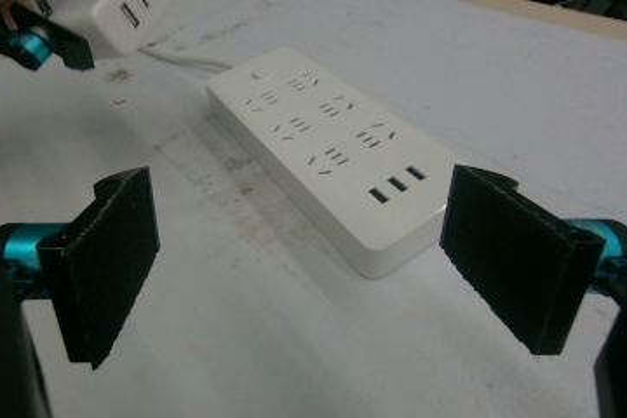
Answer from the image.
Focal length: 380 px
Operator: width check, the white power strip located at (357, 168) vs 20cm: is it wider
(Y/N)
Robot: N
